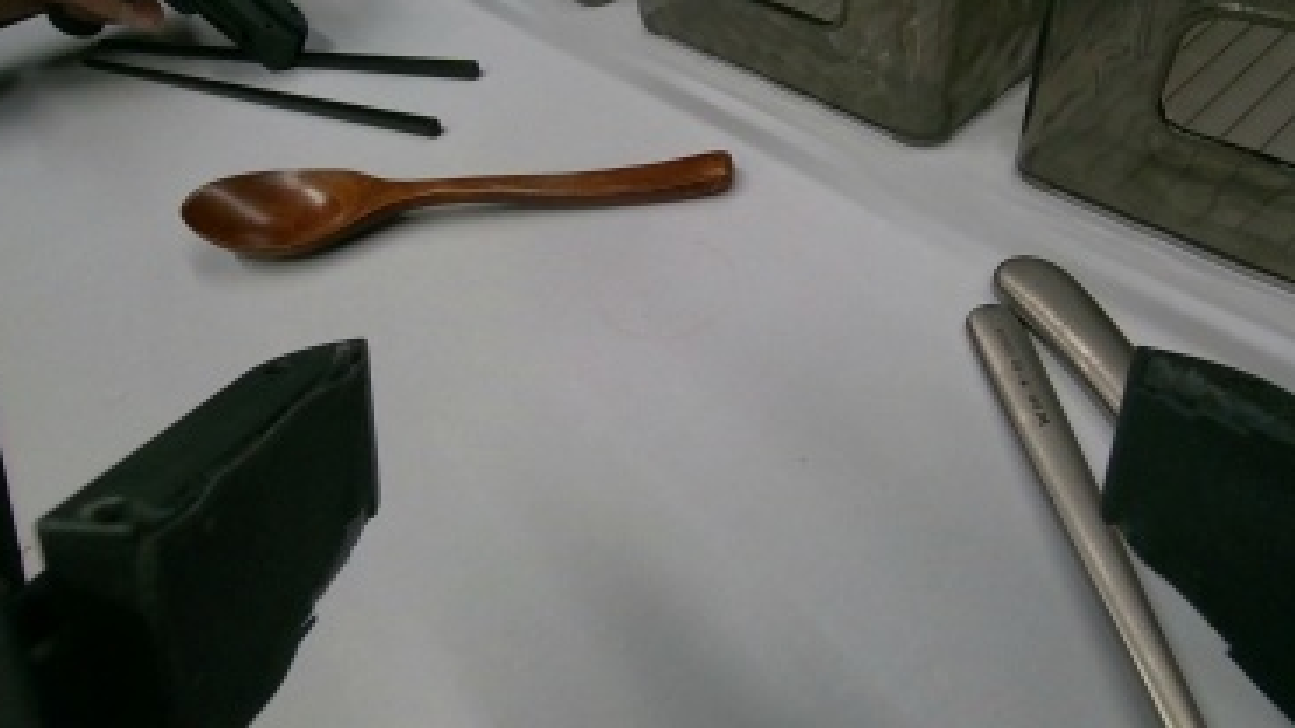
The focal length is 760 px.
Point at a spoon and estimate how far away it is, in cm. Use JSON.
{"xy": [271, 211], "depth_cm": 25.1}
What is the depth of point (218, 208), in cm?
25.2
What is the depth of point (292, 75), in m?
0.350
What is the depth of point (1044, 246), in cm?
20.3
